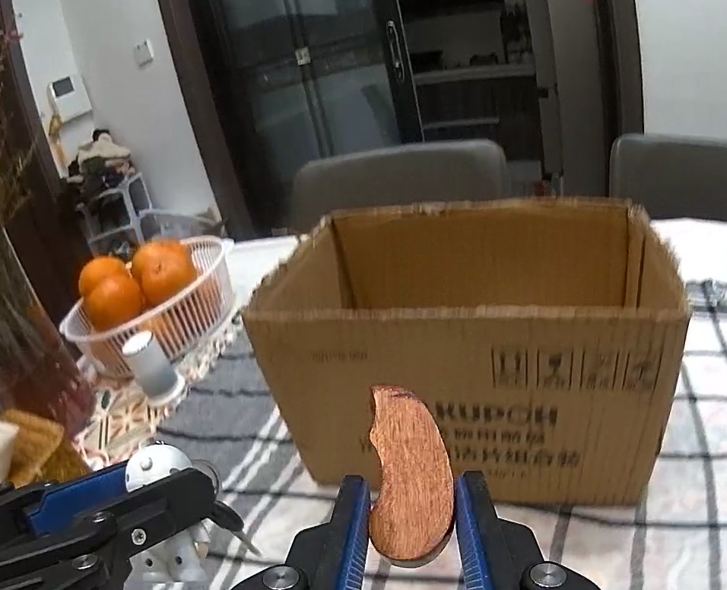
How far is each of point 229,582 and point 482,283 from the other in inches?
11.33

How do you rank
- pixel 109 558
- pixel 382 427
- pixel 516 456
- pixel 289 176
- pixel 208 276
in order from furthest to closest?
pixel 289 176 > pixel 208 276 > pixel 516 456 > pixel 382 427 > pixel 109 558

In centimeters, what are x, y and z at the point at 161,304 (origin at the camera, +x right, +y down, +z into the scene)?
(-23.7, 0.5, 51.6)

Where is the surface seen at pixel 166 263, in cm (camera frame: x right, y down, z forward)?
(-23.0, -4.3, 51.7)

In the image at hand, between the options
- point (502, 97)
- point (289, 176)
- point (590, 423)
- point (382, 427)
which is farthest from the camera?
point (502, 97)

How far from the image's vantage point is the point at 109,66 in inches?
63.45

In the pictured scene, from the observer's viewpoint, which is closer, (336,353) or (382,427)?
(382,427)

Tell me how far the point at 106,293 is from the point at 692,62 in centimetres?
152.7

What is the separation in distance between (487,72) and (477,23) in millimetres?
547

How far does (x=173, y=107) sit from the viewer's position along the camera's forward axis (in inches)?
65.00

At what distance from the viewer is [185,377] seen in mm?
505

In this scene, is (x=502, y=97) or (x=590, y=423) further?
(x=502, y=97)

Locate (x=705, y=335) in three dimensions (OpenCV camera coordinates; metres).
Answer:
(0.322, 0.027, 0.359)

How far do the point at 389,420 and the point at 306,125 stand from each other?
5.592ft

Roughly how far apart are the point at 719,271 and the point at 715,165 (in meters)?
0.26

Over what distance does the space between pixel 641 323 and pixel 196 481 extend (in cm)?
18.5

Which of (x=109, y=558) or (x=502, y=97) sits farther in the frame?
(x=502, y=97)

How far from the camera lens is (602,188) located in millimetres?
1538

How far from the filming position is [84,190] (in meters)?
1.63

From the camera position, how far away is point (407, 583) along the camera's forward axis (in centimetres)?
24.2

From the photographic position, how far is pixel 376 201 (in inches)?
29.79

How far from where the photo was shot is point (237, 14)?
1496 mm

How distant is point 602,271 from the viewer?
0.31 m
